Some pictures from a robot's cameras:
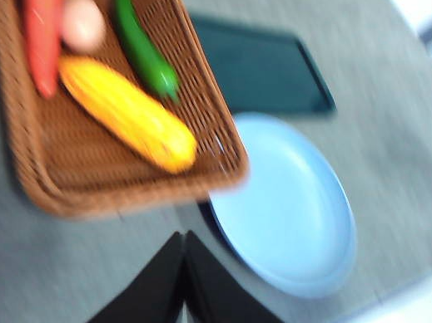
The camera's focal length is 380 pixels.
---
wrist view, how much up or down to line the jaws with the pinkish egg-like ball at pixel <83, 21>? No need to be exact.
6 centimetres up
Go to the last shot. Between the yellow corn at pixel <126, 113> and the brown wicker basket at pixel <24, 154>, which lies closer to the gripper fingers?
the brown wicker basket
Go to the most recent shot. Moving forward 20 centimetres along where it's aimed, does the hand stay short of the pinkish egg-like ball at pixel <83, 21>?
yep
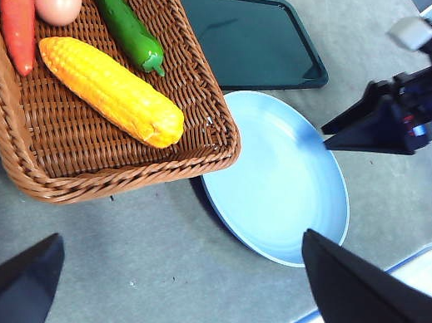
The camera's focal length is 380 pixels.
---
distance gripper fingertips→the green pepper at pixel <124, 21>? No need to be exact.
30 centimetres
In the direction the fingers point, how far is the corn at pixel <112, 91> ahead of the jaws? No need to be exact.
20 centimetres
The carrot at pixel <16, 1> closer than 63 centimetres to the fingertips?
yep
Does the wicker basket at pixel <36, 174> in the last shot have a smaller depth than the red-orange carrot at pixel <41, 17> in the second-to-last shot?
yep
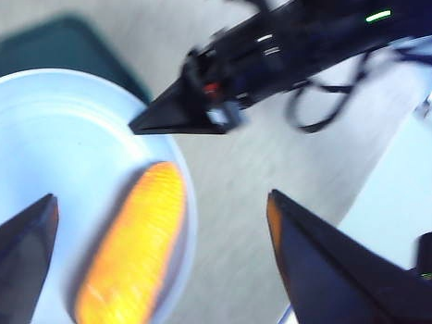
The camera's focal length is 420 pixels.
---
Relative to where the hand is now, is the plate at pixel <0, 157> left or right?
left
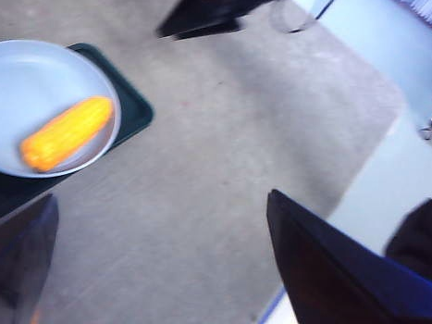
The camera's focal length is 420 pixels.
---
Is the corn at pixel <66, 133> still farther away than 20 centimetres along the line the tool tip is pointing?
yep
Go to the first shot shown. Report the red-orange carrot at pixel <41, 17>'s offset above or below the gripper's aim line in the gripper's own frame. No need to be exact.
6 centimetres up
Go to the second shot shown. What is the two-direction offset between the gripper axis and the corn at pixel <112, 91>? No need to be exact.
6 centimetres to the left, 1 centimetre up
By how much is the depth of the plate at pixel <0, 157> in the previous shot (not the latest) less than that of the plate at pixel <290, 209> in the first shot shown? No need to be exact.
14 centimetres
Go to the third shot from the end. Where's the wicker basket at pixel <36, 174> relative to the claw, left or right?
left
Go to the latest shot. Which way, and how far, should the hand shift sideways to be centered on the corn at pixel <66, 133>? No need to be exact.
12 centimetres to the left
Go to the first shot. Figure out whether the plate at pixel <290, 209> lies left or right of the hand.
right
